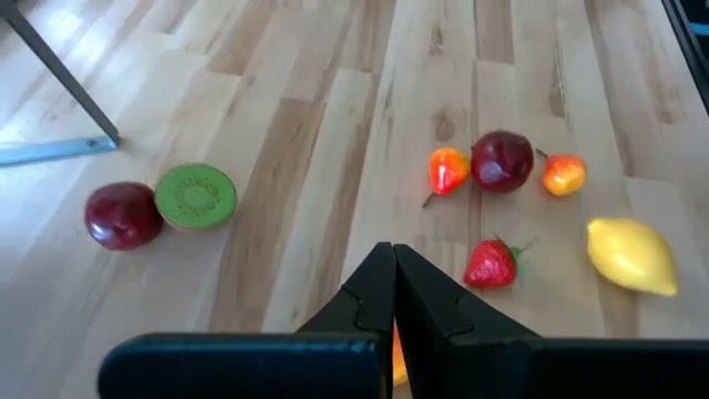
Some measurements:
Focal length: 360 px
### If I put my fingers on the left side of the brownish-green kiwi, from the camera's view, are they between the brownish-green kiwi and the yellow lemon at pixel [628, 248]?
no

### To line the yellow lemon up vertically with the brownish-green kiwi in the picture, must the yellow lemon slide to the right?
no

